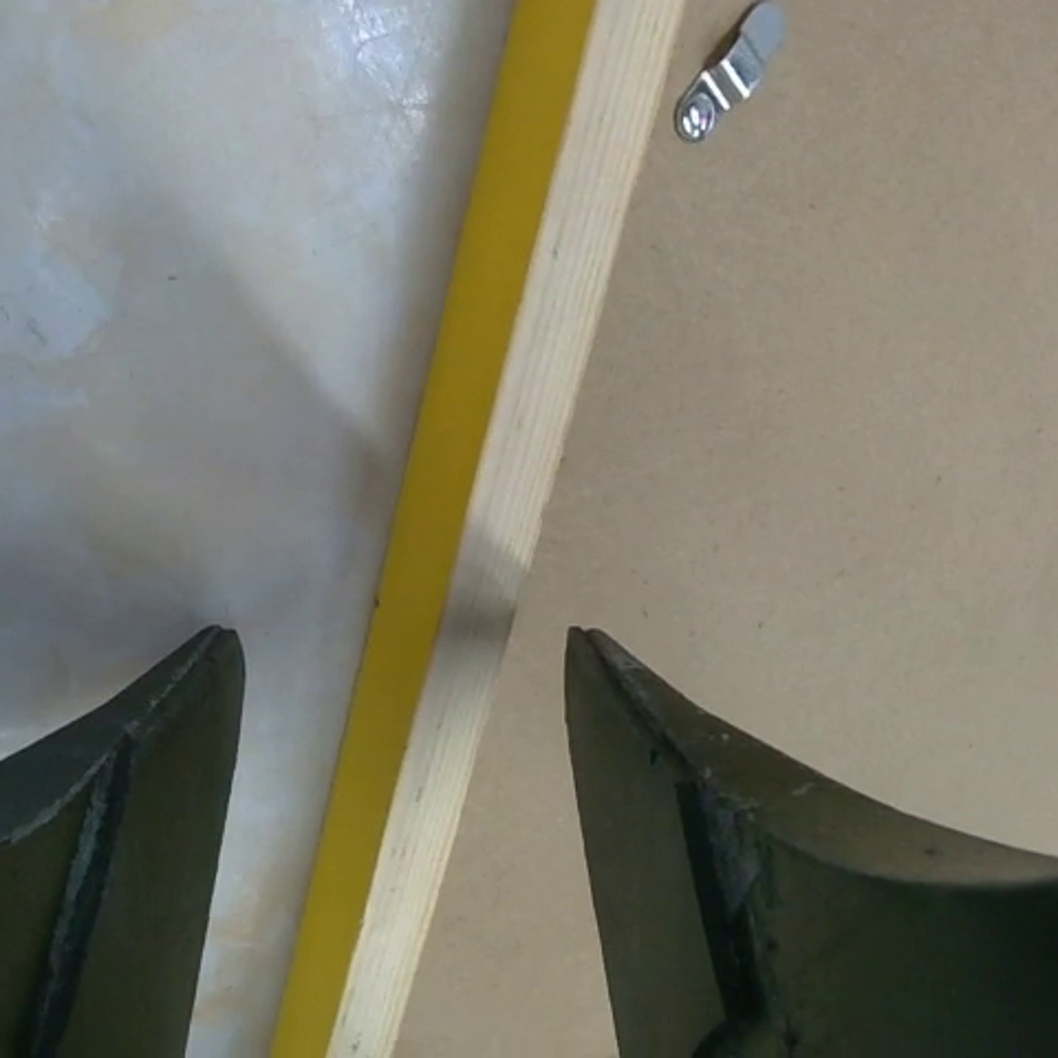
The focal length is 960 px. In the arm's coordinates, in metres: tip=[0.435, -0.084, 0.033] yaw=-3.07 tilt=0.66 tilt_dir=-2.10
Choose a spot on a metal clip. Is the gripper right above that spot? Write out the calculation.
Metal clip: at (724, 87)
Spot straight below the gripper: (375, 627)
Offset right in the picture ≈ 0.061 m
Offset up in the picture ≈ 0.085 m
Picture right, in the arm's axes = (cos(yaw), sin(yaw)) = (cos(-3.07), sin(-3.07)) = (-0.997, -0.072)
Picture up, in the arm's axes = (-sin(yaw), cos(yaw)) = (0.072, -0.997)
Move = offset right * picture right + offset up * picture up = 0.061 * (-0.997, -0.072) + 0.085 * (0.072, -0.997) = (-0.055, -0.089) m
New position = tip + move = (0.435, -0.084) + (-0.055, -0.089) = (0.380, -0.173) m
Length of the move = sqrt((-0.055)^2 + (-0.089)^2) = 0.105 m
Lined up (within 0.02 m)? 0.105 >= 0.02, so no
